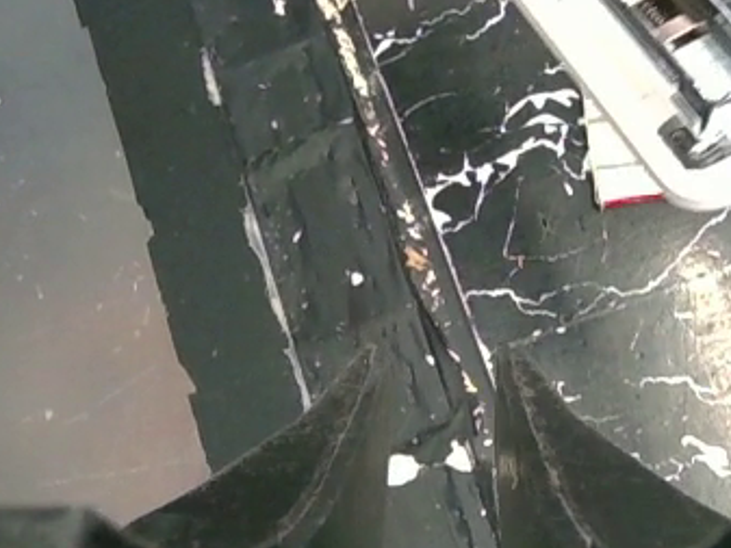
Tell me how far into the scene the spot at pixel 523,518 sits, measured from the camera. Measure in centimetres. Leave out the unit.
10.7
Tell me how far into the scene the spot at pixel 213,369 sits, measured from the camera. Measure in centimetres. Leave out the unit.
41.7
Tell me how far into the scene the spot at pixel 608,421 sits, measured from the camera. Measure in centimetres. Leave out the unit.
36.8
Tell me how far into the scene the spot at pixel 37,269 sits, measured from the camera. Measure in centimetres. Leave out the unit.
44.8
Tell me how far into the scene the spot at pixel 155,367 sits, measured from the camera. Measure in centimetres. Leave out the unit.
42.5
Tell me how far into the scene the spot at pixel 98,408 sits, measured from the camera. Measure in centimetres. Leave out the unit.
42.9
